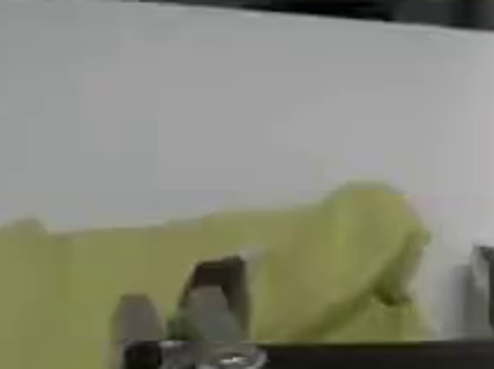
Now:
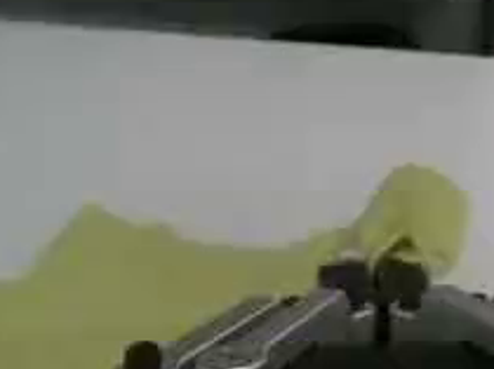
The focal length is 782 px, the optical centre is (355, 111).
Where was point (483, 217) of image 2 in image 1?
[465, 195]
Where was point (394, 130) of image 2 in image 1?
[372, 104]
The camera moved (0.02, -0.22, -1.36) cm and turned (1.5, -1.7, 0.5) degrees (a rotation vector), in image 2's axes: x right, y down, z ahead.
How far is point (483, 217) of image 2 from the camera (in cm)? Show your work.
Same point in image 1: (465, 195)
Lens distortion: small
Corrected for the turn = (465, 195) rotated by (-1.5, 1.7, -0.5) degrees = (490, 215)
Shift in x = 490 − 483 = 7 px, too small to triangulate
Estimated depth ≈ 27.7 cm
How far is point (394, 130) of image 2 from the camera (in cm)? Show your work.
Same point in image 1: (372, 104)
Lens distortion: small
Corrected for the turn = (372, 104) rotated by (-1.5, 1.7, -0.5) degrees = (395, 124)
Shift in y = 124 − 130 = -6 px, too small to triangulate
Estimated depth ≈ 33.0 cm
